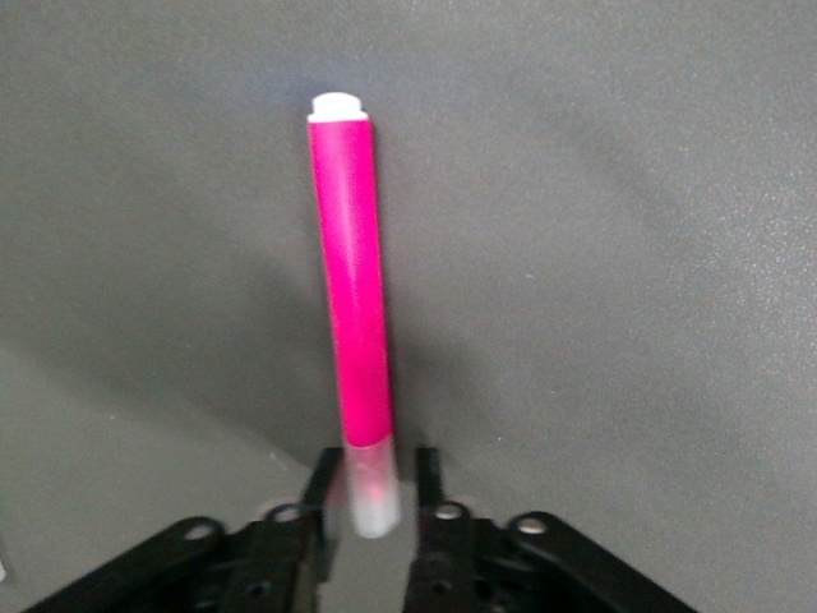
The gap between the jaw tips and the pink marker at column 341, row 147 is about 11.2 cm.
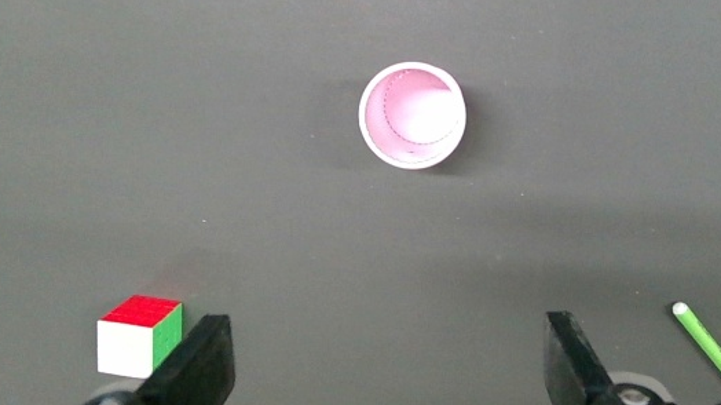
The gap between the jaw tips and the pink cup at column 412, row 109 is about 38.6 cm.
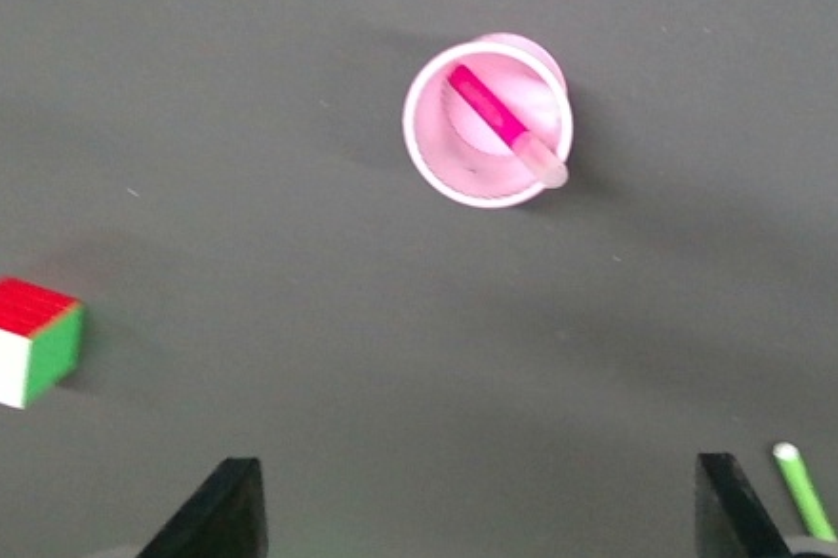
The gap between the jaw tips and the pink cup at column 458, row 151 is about 32.1 cm.
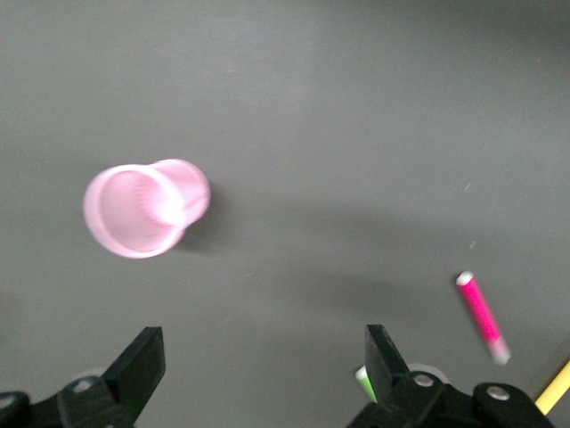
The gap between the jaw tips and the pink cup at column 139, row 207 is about 30.1 cm.
